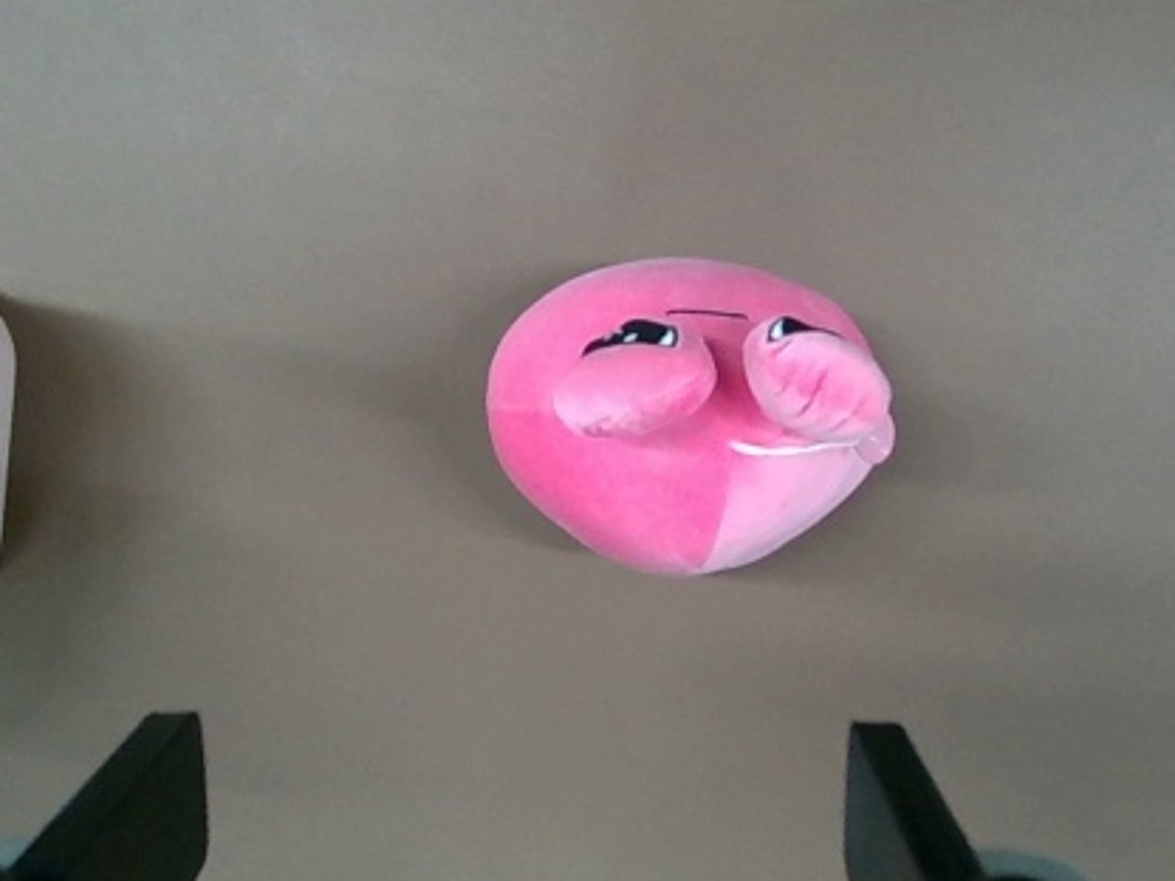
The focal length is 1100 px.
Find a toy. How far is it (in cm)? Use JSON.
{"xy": [687, 405], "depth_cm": 40.4}
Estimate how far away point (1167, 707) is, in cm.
59.1
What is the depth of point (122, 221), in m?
0.594
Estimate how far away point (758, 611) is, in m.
0.598
